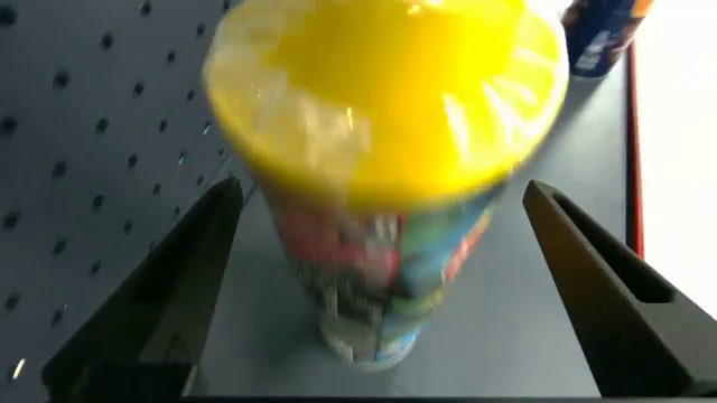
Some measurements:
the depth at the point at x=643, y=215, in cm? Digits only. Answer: 29.1
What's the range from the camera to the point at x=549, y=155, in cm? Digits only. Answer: 31.4
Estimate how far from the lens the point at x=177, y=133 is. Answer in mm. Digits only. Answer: 212
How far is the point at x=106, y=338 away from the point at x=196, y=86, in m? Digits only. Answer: 0.182
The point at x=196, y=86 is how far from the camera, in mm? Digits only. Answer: 215
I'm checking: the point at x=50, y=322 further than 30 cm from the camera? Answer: No
